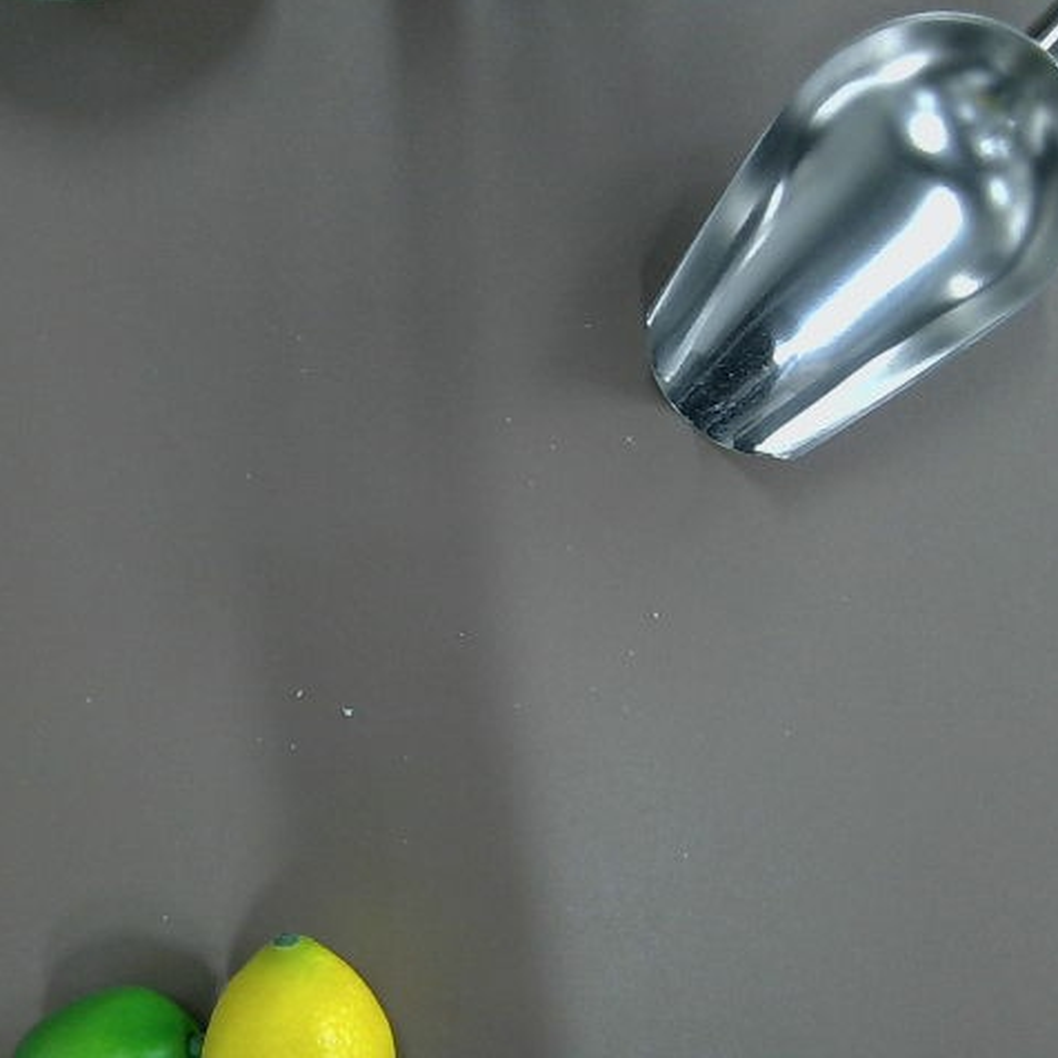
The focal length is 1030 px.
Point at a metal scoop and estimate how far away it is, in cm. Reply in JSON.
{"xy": [879, 238], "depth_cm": 33.1}
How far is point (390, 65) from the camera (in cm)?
37.1
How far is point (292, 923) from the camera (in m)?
0.385
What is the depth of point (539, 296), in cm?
36.7
